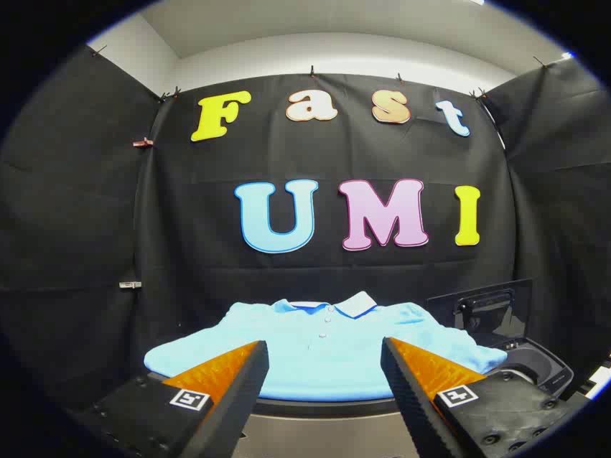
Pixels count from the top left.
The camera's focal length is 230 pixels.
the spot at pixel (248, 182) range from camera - 0.925 m
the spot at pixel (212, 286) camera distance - 0.889 m
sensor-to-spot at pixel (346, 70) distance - 1.003 m
